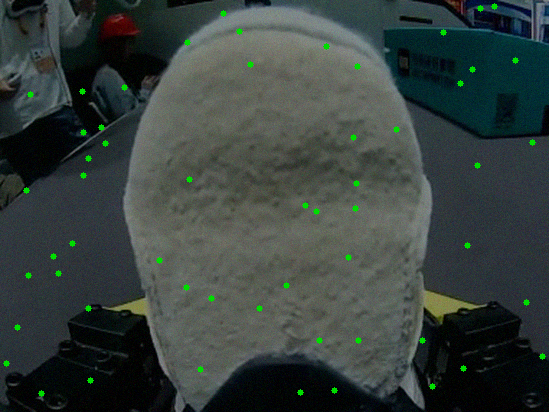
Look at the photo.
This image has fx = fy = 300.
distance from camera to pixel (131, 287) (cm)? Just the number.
16.6
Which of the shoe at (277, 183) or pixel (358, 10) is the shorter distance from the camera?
shoe at (277, 183)
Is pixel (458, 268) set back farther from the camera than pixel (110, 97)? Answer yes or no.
no
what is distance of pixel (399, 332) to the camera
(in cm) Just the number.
5.8
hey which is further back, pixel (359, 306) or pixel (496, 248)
pixel (496, 248)
